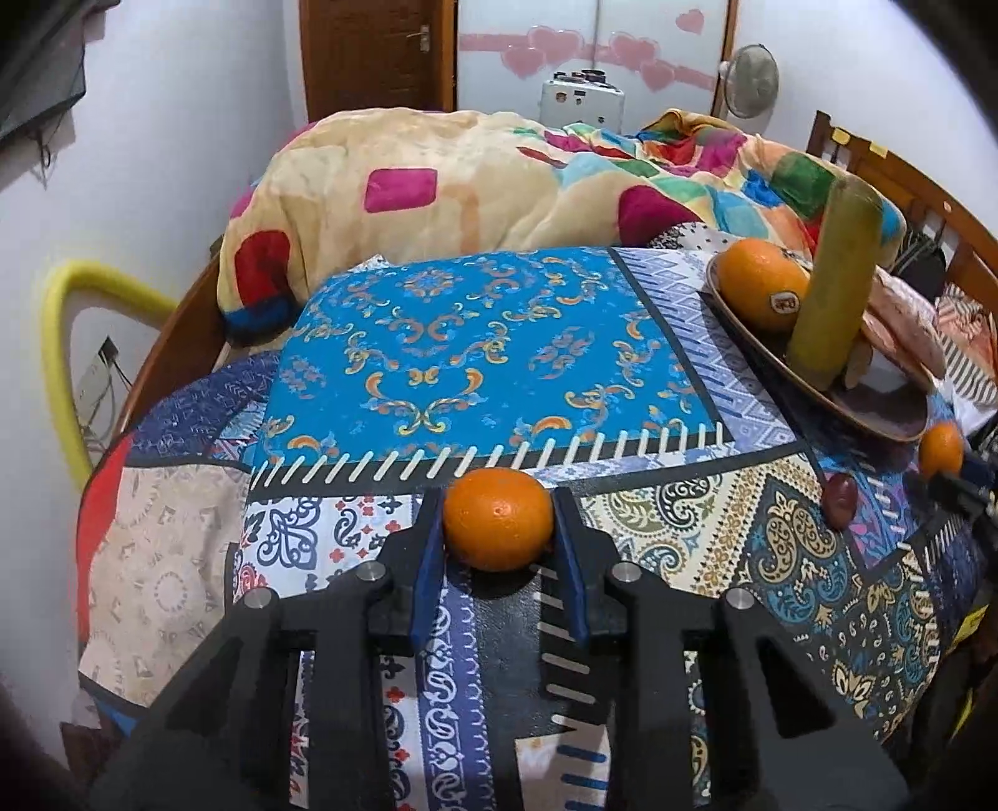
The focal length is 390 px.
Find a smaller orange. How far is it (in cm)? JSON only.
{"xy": [497, 511], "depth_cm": 10.0}
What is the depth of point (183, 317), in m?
0.354
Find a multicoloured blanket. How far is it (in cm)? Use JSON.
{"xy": [400, 184], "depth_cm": 41.6}
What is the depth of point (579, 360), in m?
0.181
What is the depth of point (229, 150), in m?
1.137
